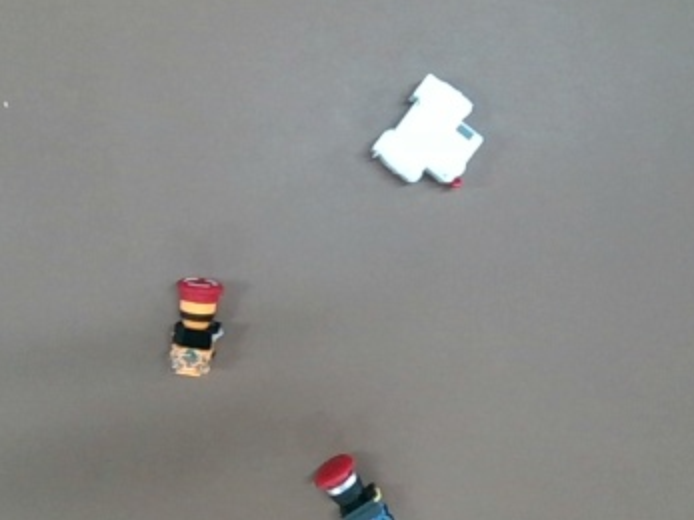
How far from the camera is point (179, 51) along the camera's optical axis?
63.2 cm

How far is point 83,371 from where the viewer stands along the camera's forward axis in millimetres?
651

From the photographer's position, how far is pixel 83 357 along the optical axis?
2.134 ft

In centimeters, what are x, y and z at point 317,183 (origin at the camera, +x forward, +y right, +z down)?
(64.7, -2.6, -6.4)

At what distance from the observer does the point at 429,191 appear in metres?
0.65

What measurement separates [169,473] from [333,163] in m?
0.30

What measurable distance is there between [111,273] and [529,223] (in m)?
0.35

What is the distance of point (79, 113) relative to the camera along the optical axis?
2.075 feet

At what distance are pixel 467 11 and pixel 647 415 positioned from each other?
1.232 ft

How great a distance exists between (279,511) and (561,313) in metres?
0.30

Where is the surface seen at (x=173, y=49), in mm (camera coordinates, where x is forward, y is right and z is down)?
(632, -143, -173)

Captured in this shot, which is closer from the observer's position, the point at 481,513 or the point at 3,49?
the point at 3,49

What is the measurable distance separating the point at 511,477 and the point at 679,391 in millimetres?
162

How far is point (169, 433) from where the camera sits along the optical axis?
2.163ft

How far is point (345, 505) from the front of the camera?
648 mm

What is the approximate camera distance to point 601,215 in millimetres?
660

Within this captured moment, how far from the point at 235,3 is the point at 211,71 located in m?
0.06

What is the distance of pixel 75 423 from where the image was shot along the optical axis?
65.5 cm

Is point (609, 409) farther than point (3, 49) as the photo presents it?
Yes

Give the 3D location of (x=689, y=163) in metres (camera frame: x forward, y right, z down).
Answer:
(0.659, 0.285, -0.081)
